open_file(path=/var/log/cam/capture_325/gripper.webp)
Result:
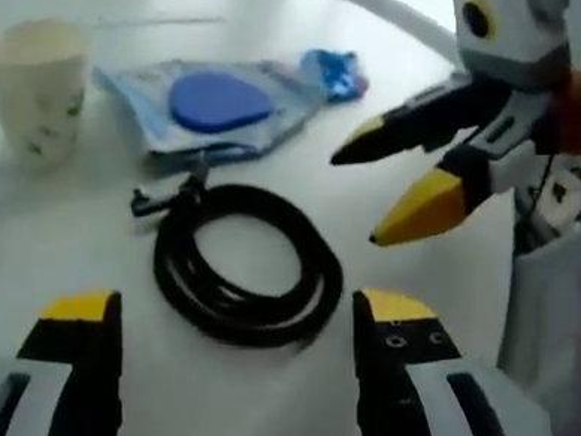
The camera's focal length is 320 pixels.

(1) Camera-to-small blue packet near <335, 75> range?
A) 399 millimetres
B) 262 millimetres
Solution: A
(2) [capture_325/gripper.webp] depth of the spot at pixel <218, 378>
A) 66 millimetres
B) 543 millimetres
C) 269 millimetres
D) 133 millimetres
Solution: D
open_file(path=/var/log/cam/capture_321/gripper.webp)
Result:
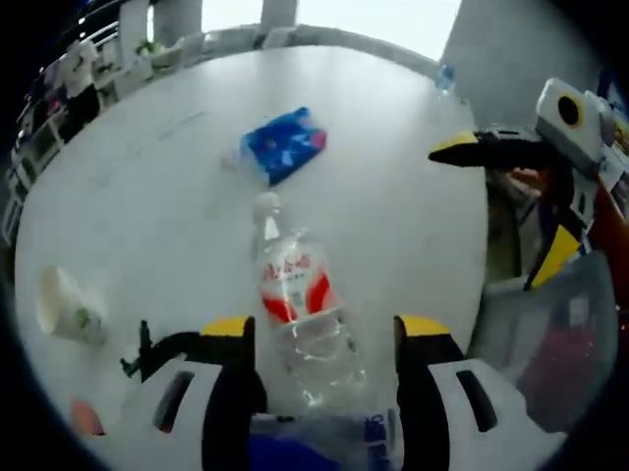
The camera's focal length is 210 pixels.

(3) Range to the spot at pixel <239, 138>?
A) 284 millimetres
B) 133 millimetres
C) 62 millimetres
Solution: A
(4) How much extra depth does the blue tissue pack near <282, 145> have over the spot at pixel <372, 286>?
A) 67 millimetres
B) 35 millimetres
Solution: A
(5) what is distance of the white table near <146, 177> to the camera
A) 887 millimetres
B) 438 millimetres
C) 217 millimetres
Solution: C
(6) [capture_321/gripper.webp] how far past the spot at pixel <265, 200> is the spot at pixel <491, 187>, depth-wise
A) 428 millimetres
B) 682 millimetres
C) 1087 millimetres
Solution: C
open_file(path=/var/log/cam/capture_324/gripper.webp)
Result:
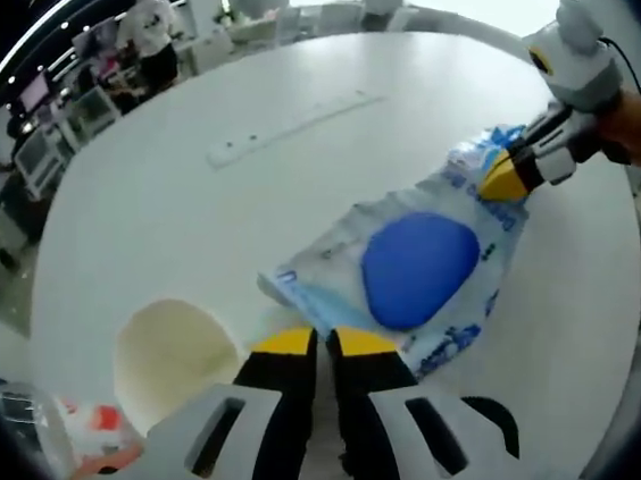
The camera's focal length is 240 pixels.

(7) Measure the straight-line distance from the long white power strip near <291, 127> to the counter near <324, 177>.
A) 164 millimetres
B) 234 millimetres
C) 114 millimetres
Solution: C
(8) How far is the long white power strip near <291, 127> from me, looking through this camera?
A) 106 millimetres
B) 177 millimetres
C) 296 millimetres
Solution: C
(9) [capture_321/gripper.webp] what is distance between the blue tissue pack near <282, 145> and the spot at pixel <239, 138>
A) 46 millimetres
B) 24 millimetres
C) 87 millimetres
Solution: C
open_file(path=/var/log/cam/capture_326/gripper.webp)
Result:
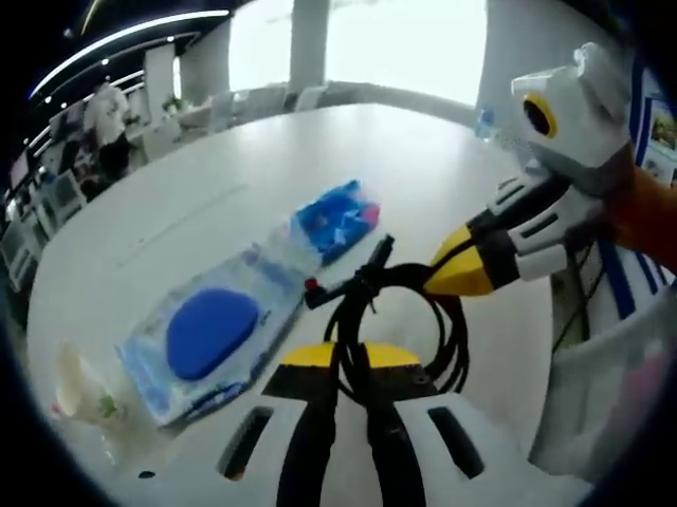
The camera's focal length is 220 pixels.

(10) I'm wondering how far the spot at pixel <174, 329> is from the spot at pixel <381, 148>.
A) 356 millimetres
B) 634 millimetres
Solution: B
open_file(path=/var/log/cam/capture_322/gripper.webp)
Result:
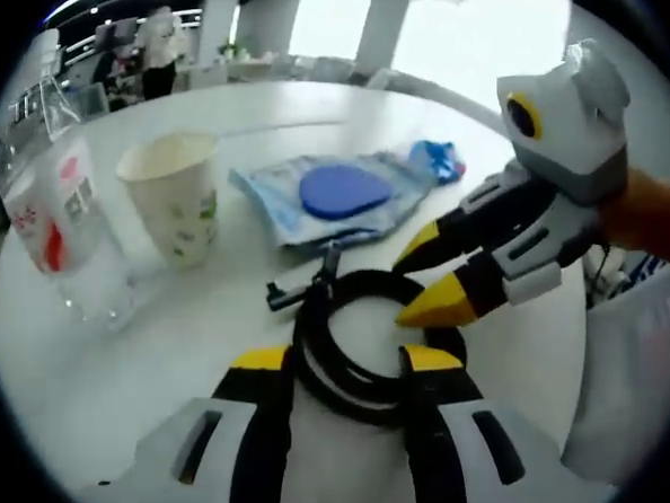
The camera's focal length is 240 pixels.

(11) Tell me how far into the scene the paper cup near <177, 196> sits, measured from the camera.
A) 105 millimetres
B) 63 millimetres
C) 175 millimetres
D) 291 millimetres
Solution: A
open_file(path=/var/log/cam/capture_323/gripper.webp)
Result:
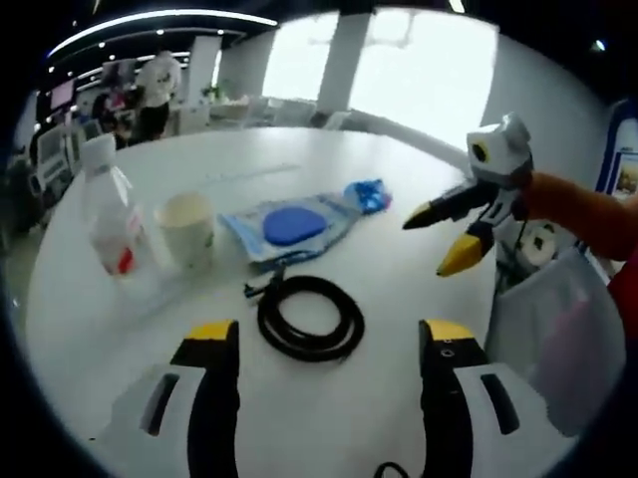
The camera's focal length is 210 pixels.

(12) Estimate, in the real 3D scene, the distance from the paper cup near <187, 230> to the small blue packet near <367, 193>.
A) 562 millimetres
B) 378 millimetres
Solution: B
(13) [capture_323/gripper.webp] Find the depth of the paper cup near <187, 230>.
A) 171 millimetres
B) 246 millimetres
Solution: A
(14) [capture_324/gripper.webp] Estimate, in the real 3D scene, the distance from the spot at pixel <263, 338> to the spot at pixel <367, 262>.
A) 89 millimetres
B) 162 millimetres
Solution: A
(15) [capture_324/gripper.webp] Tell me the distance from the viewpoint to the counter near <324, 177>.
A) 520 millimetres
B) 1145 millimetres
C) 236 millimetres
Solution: C
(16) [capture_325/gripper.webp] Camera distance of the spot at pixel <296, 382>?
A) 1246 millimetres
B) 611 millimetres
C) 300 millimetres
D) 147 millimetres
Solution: D
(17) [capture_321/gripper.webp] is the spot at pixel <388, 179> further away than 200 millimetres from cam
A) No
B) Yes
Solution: B
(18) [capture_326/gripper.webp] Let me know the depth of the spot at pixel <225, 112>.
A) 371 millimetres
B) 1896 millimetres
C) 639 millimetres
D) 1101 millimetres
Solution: B
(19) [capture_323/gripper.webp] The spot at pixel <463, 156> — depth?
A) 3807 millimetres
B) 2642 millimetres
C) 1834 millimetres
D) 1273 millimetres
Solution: C
